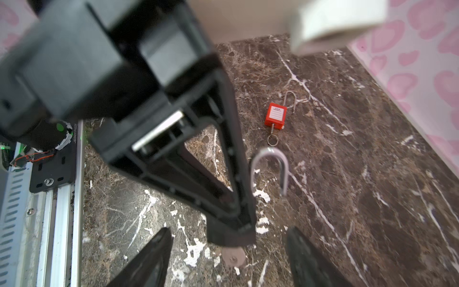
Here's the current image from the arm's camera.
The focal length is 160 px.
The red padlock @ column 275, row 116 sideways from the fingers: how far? 10.4 cm to the right or so.
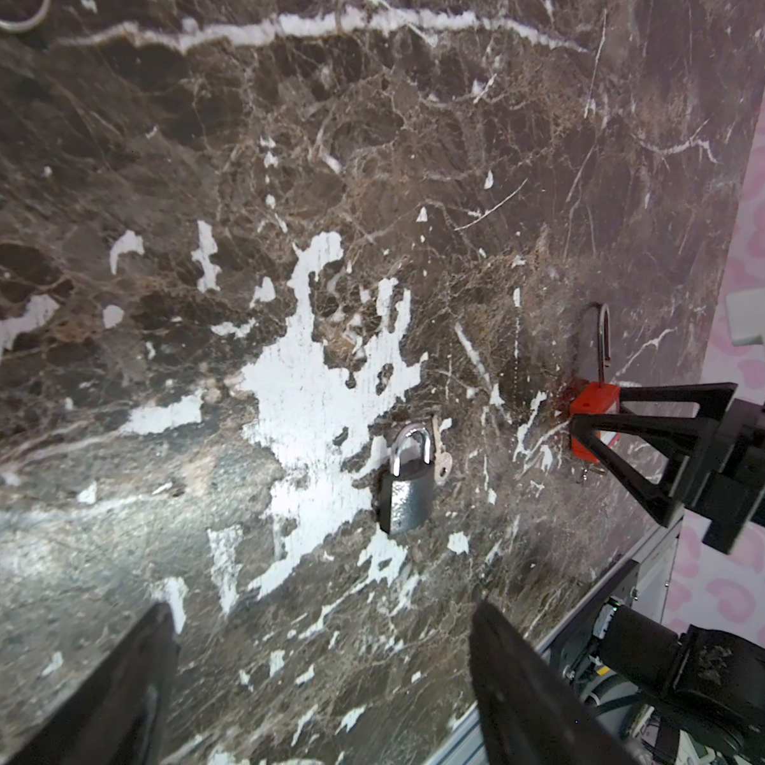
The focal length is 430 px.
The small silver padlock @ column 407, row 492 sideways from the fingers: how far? 4.5 cm to the right or so.
